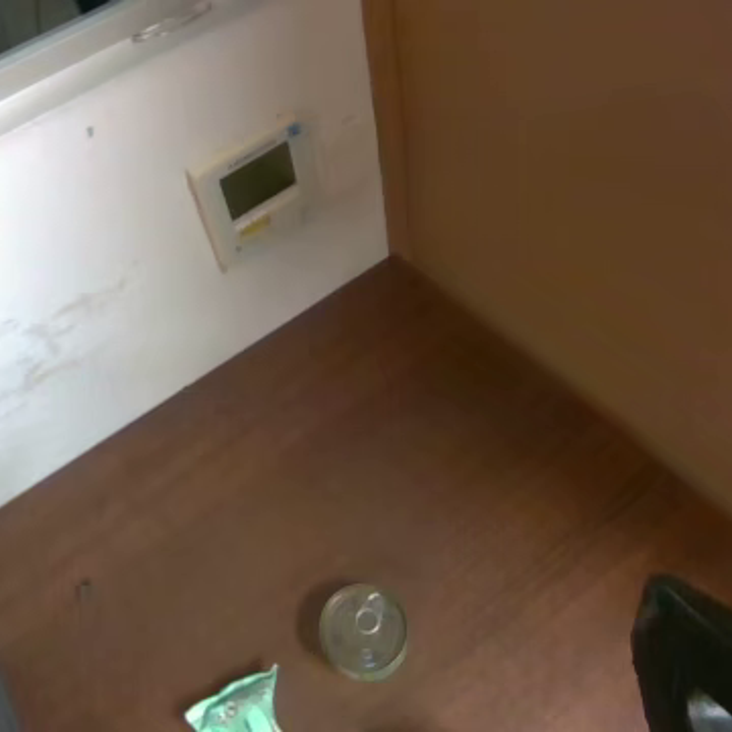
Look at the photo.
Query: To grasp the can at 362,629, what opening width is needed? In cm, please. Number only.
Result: 7.3
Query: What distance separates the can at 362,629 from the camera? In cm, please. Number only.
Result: 56.2
